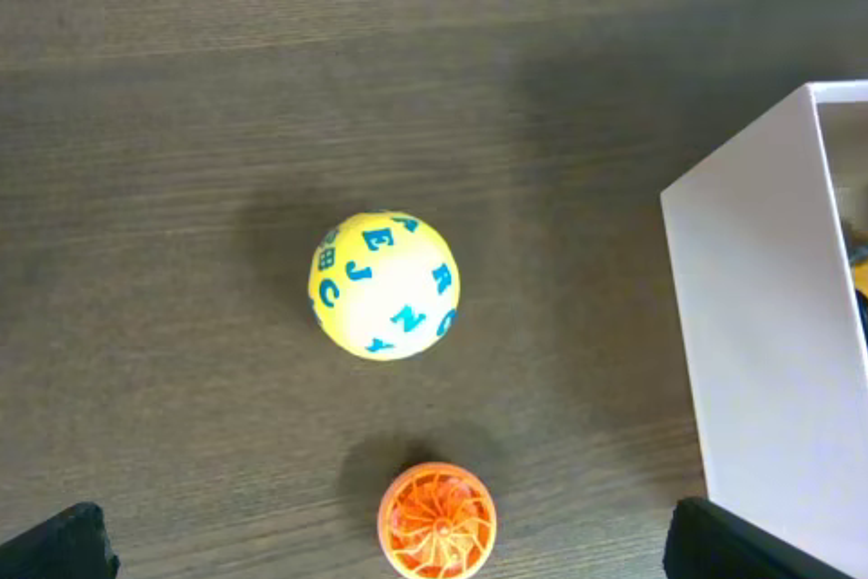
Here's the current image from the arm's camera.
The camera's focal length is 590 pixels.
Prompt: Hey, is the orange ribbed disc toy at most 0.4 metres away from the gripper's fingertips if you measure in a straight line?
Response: yes

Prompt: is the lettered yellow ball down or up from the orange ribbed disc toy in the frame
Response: up

